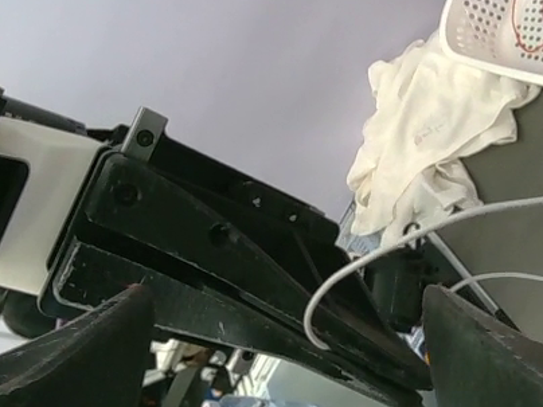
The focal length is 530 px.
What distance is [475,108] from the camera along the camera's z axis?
63.8cm

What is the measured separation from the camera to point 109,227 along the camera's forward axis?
0.17 m

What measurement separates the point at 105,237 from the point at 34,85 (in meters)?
0.58

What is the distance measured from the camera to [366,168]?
2.625 ft

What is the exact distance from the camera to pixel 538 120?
1.903 ft

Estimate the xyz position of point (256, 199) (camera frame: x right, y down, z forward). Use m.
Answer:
(-0.006, -0.001, 0.206)

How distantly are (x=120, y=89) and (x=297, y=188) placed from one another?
0.31 m

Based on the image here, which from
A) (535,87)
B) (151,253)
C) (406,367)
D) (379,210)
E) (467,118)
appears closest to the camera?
(406,367)

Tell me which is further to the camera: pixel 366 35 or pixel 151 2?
pixel 366 35

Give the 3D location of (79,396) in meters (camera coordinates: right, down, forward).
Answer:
(-0.034, 0.035, 0.094)

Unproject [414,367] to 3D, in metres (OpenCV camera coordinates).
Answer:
(0.044, 0.050, 0.157)

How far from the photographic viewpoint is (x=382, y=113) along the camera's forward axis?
2.440ft

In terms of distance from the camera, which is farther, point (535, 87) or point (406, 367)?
point (535, 87)

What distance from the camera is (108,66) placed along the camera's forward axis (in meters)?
0.69

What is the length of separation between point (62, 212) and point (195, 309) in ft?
0.18

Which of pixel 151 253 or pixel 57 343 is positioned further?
pixel 151 253

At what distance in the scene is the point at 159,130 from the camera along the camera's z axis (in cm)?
18.9

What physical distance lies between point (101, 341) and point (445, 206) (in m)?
0.58

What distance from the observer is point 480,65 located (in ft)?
1.86

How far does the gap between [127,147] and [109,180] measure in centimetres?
1.9

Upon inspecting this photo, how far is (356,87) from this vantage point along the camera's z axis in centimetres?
78.4

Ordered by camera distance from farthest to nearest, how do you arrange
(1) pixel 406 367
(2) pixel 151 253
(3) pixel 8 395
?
1. (2) pixel 151 253
2. (1) pixel 406 367
3. (3) pixel 8 395

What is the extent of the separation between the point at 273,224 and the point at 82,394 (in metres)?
0.12
